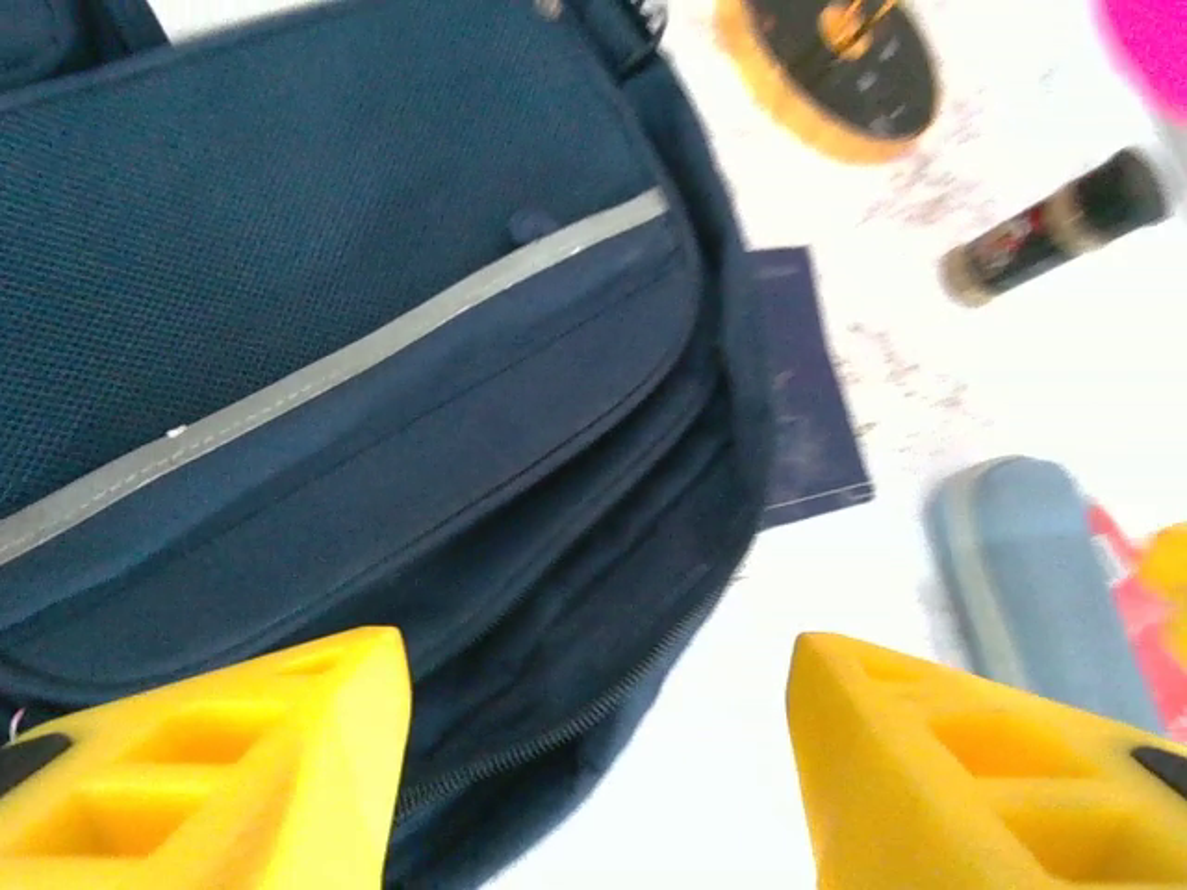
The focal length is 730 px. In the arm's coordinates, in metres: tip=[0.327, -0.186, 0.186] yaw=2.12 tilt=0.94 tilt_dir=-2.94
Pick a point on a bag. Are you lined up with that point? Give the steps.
Bag: pixel (336, 355)
Where the gripper would land, going straight down: (415, 680)
Gap right in the picture ≈ -0.033 m
Gap up in the picture ≈ 0.087 m
Picture right, in the arm's axes = (cos(yaw), sin(yaw)) = (cos(2.12), sin(2.12)) = (-0.522, 0.853)
Picture up, in the arm's axes = (-sin(yaw), cos(yaw)) = (-0.853, -0.522)
Move = gap right × picture right + gap up × picture up = -0.033 × (-0.522, 0.853) + 0.087 × (-0.853, -0.522) = (-0.057, -0.074) m
New position = tip + move = (0.327, -0.186) + (-0.057, -0.074) = (0.270, -0.260) m
Distance to move = √((-0.057)² + (-0.074)²) = 0.093 m
Lined up (within 0.02 m)? 0.093 ≥ 0.02, so no
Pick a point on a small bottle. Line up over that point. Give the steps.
Small bottle: pixel (1058, 228)
Where the gripper would land, going straight down: (415, 680)
Gap right in the picture ≈ 0.306 m
Gap up in the picture ≈ 0.230 m
Picture right, in the arm's axes = (cos(yaw), sin(yaw)) = (cos(2.12), sin(2.12)) = (-0.522, 0.853)
Picture up, in the arm's axes = (-sin(yaw), cos(yaw)) = (-0.853, -0.522)
Move = gap right × picture right + gap up × picture up = 0.306 × (-0.522, 0.853) + 0.230 × (-0.853, -0.522) = (-0.356, 0.141) m
New position = tip + move = (0.327, -0.186) + (-0.356, 0.141) = (-0.029, -0.045) m
Distance to move = √((-0.356)² + 0.141²) = 0.383 m
Lined up already (within 0.02 m)? 0.383 ≥ 0.02, so no
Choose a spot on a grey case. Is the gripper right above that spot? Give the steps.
Grey case: pixel (1039, 584)
Where the gripper would land, going straight down: (415, 680)
Gap right in the picture ≈ 0.290 m
Gap up in the picture ≈ 0.050 m
Picture right, in the arm's axes = (cos(yaw), sin(yaw)) = (cos(2.12), sin(2.12)) = (-0.522, 0.853)
Picture up, in the arm's axes = (-sin(yaw), cos(yaw)) = (-0.853, -0.522)
Move = gap right × picture right + gap up × picture up = 0.290 × (-0.522, 0.853) + 0.050 × (-0.853, -0.522) = (-0.194, 0.221) m
New position = tip + move = (0.327, -0.186) + (-0.194, 0.221) = (0.133, 0.035) m
Distance to move = √((-0.194)² + 0.221²) = 0.294 m
Lined up (within 0.02 m)? 0.294 ≥ 0.02, so no
